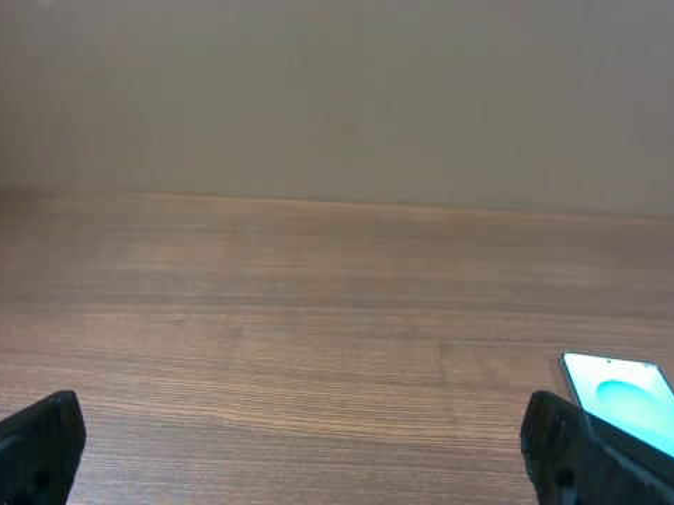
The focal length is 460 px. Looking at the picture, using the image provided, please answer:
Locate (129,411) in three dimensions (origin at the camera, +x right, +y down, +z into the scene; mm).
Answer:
(-142, 109, 302)

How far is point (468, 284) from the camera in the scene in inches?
18.38

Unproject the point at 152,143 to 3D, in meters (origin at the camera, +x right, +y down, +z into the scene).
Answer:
(-0.251, -0.148, 0.602)

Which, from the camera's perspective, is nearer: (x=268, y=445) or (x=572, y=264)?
(x=268, y=445)

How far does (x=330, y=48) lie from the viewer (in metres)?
0.54

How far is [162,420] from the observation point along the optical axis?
29.8cm

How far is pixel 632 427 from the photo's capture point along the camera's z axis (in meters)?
0.31

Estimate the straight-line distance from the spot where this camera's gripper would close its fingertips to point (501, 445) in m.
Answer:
0.25

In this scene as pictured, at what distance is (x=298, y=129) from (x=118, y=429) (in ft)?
1.38

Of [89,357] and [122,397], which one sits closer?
[122,397]

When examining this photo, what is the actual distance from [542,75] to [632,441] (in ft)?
1.87

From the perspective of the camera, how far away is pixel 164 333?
14.76 inches

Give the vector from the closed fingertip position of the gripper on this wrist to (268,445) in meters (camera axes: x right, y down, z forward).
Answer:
(-0.037, 0.089, 0.192)

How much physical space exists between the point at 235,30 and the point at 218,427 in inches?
17.68

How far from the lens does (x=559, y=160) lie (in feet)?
1.98

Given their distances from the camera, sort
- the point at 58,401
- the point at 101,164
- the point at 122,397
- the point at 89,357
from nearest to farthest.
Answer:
the point at 58,401 < the point at 122,397 < the point at 89,357 < the point at 101,164

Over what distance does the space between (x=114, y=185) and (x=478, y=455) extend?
576 mm

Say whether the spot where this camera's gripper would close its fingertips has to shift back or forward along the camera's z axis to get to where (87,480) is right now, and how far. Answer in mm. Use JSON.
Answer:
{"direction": "forward", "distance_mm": 162}

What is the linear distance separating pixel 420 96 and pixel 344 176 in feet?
0.46

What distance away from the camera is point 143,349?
0.35 metres

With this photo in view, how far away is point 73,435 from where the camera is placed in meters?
0.09

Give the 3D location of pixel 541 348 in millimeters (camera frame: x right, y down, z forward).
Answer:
(168, 80, 386)

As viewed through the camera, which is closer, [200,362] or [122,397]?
[122,397]

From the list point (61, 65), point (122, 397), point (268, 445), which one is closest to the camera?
point (268, 445)

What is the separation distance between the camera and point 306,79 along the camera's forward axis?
55.9cm

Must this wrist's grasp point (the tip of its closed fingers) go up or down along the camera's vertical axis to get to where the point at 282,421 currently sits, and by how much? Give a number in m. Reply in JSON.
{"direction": "down", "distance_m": 0.080}

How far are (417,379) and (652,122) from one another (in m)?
0.47
